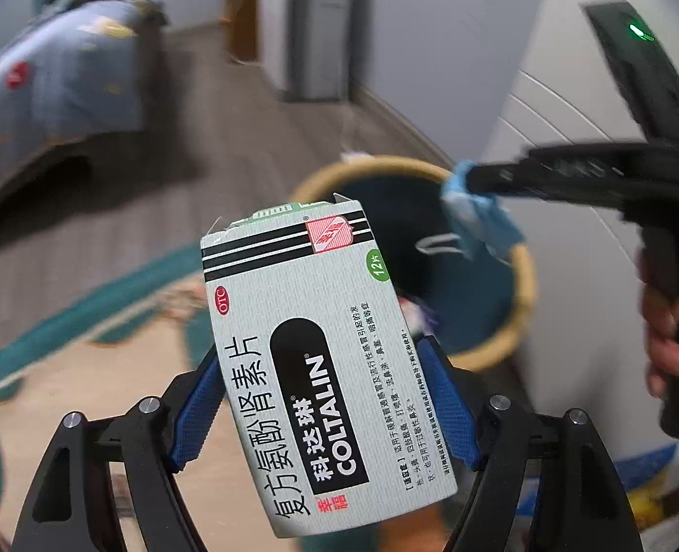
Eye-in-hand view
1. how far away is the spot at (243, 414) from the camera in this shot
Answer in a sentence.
The spot at (243, 414) appears at a camera distance of 8.4 cm.
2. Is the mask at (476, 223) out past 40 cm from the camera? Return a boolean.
False
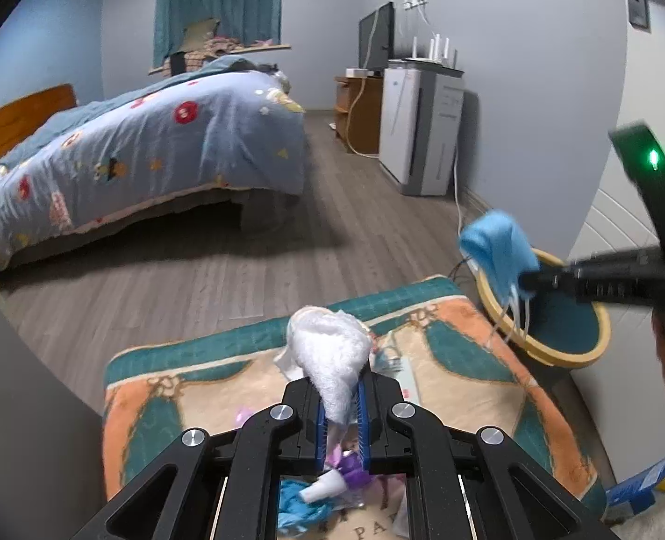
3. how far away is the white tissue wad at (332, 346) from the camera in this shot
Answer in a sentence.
The white tissue wad at (332, 346) appears at a camera distance of 11.1 cm.
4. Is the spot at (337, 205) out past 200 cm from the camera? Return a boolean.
False
